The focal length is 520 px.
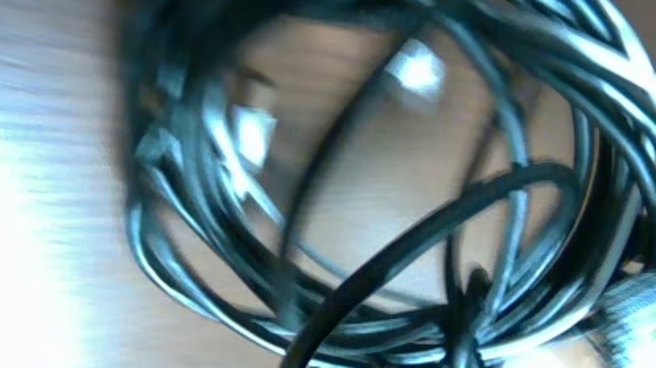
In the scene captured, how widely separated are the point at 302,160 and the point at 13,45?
8.5 cm

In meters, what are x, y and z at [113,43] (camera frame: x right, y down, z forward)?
(-0.045, -0.030, 0.112)

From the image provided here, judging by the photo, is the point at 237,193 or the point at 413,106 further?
the point at 413,106

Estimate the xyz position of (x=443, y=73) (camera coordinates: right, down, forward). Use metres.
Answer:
(0.041, -0.039, 0.180)

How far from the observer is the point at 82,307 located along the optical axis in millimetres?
144

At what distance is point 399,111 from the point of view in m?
0.179

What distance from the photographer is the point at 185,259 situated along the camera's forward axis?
0.491 feet

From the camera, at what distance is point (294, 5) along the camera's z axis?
127 millimetres

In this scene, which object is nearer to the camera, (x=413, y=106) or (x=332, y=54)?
(x=332, y=54)

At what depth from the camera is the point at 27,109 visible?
0.108 metres

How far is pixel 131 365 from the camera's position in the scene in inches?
6.64

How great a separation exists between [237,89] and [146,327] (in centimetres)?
8.4

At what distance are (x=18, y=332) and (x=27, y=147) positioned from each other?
55 mm

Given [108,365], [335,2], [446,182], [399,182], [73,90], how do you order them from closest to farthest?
[73,90], [335,2], [108,365], [399,182], [446,182]

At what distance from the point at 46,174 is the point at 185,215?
3.4 centimetres

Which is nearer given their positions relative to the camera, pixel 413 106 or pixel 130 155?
pixel 130 155

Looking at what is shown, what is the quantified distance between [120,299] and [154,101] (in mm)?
64

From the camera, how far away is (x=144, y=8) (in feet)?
0.367

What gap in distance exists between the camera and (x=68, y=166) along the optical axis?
4.73 inches

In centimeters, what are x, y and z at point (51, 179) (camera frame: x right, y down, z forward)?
(-6.3, -0.1, 11.9)

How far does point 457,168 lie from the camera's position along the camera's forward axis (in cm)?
22.2

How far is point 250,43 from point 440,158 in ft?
0.354

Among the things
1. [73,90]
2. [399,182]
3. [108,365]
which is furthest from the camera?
[399,182]
